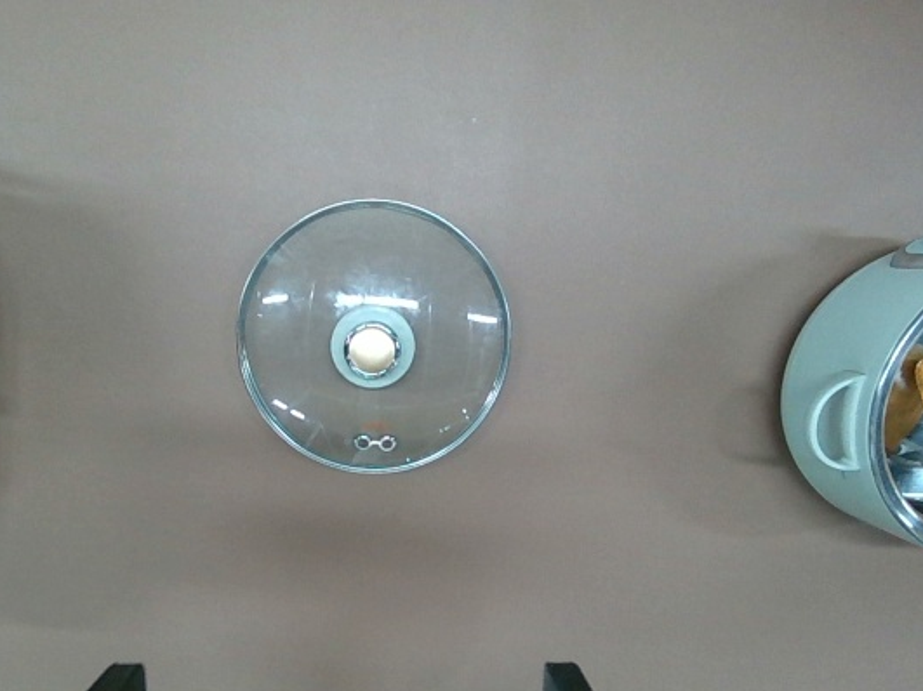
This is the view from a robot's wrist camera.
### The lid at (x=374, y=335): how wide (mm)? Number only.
237

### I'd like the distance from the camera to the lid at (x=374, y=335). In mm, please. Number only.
537

